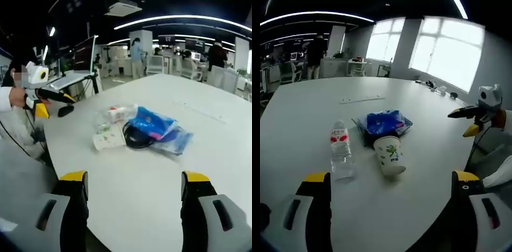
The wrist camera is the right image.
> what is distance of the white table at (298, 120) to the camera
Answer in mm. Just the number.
329
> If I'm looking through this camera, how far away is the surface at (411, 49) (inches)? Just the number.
97.9
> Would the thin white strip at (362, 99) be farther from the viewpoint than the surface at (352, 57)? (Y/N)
N
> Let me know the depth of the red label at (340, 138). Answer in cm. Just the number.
24.5
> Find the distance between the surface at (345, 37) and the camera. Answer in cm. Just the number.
453.0
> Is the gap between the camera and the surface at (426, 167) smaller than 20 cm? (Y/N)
N
